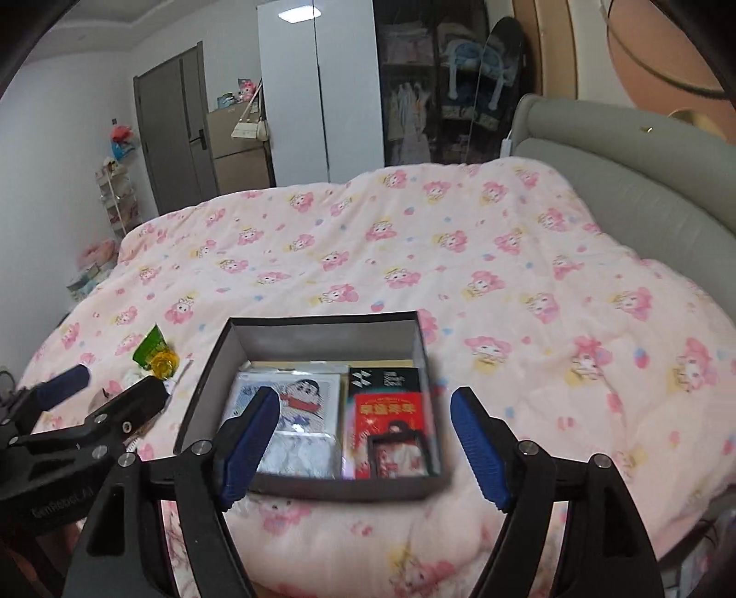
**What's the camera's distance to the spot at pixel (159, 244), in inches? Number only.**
34.8

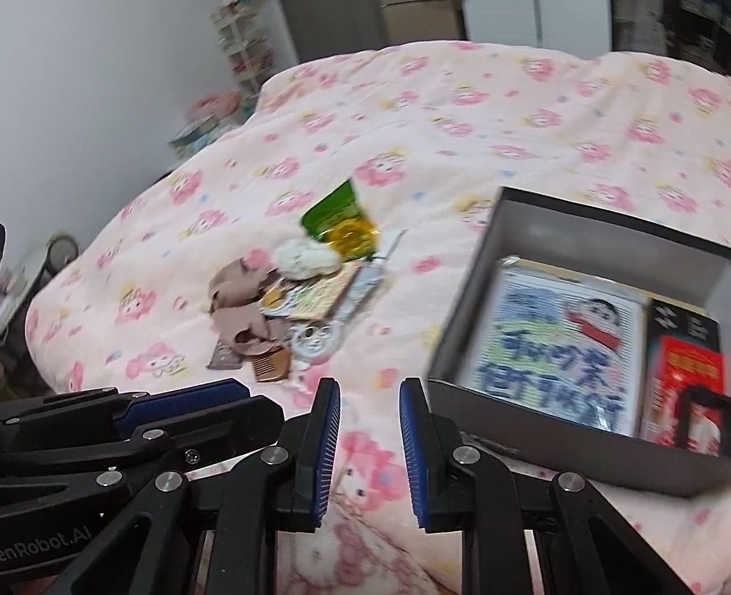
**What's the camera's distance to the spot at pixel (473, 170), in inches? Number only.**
19.9

